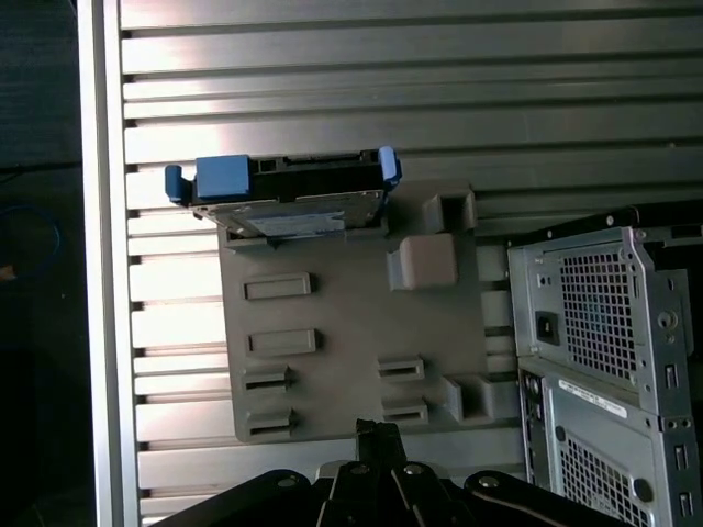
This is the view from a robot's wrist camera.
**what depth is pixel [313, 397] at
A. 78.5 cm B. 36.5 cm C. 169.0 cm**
B. 36.5 cm

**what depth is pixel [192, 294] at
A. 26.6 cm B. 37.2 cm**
B. 37.2 cm

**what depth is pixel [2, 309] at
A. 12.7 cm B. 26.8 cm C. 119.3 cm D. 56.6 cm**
C. 119.3 cm

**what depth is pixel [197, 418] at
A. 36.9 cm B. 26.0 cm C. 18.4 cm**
A. 36.9 cm

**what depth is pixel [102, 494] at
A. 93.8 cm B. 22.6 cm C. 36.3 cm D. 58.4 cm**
C. 36.3 cm

